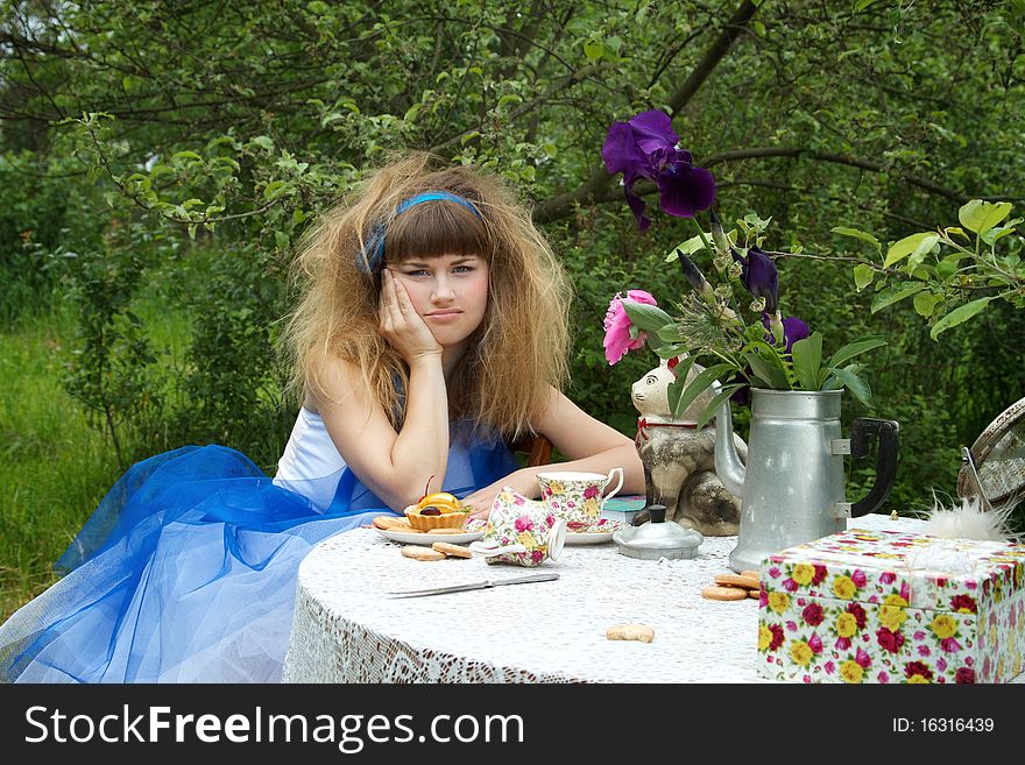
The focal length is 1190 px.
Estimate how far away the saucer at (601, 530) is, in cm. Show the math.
Endpoints: (565, 544), (628, 523)
Physical size ~ 11.0 cm
Apparent size = sqrt((628 - 565)**2 + (544 - 523)**2) = 66 px
Distance from the camera = focal length * physical size / apparent size = 1190 * 11.0 / 66 = 198.3 cm
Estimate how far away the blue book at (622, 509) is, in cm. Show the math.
Endpoints: (603, 509), (646, 509)
Physical size ~ 8.4 cm
Apparent size = 646 - 603 = 43 px
Distance from the camera = focal length * physical size / apparent size = 1190 * 8.4 / 43 = 232.5 cm
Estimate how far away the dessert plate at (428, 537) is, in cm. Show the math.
Endpoints: (378, 535), (482, 537)
Physical size ~ 17.1 cm
Apparent size = sqrt((482 - 378)**2 + (537 - 535)**2) = 104 px
Distance from the camera = focal length * physical size / apparent size = 1190 * 17.1 / 104 = 195.7 cm
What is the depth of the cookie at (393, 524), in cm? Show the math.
Endpoints: (372, 522), (410, 525)
Physical size ~ 6.6 cm
Apparent size = sqrt((410 - 372)**2 + (525 - 522)**2) = 38 px
Distance from the camera = focal length * physical size / apparent size = 1190 * 6.6 / 38 = 206.7 cm
